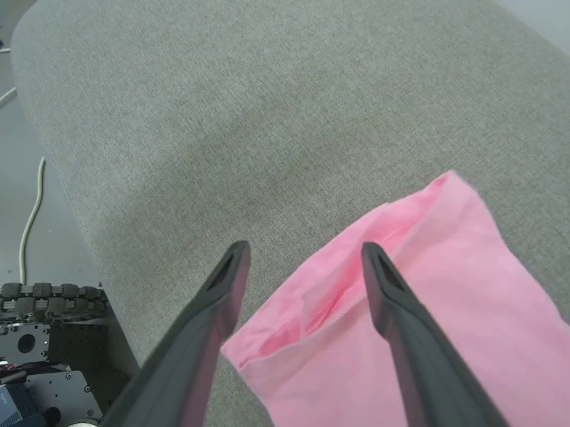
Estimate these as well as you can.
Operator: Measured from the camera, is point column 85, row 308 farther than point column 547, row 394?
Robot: yes
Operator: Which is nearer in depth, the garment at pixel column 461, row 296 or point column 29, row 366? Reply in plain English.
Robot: The garment at pixel column 461, row 296 sits closer.
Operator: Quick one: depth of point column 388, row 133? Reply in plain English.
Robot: Depth: 222 millimeters.
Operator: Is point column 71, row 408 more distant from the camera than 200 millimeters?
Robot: yes
